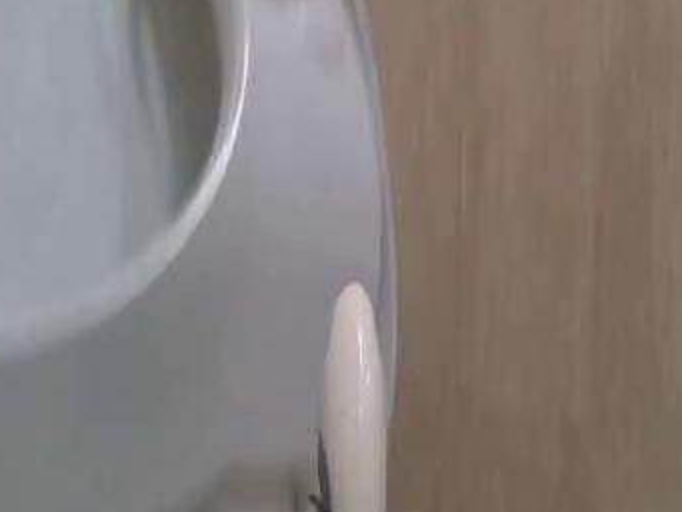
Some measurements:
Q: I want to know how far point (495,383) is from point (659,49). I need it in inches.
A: 8.6 inches
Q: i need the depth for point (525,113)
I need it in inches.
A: 21.1 inches
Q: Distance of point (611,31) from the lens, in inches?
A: 19.7 inches
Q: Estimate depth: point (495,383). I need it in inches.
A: 20.5 inches
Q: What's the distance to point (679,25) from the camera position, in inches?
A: 18.5 inches
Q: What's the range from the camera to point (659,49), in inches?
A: 18.8 inches
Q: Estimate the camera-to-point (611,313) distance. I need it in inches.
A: 18.5 inches
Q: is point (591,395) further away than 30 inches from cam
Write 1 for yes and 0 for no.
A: 0
